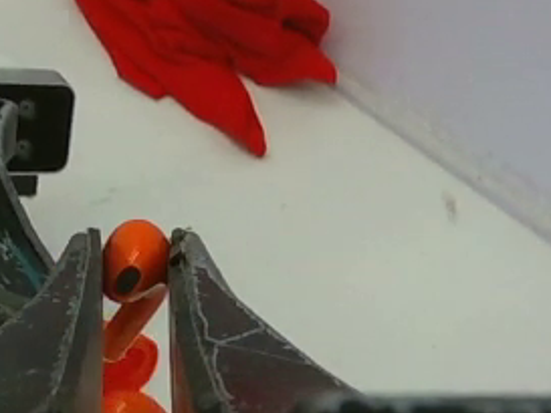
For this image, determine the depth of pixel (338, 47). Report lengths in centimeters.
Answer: 64.3 centimeters from the camera.
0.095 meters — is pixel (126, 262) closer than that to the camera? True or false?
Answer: False.
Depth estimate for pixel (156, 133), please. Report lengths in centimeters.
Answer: Roughly 55.7 centimeters from the viewpoint.
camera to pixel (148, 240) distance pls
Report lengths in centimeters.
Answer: It's 13.8 centimeters away.
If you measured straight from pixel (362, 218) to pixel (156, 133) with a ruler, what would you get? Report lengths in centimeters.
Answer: The distance is about 15.4 centimeters.
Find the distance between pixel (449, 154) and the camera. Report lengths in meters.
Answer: Depth: 0.605 meters.
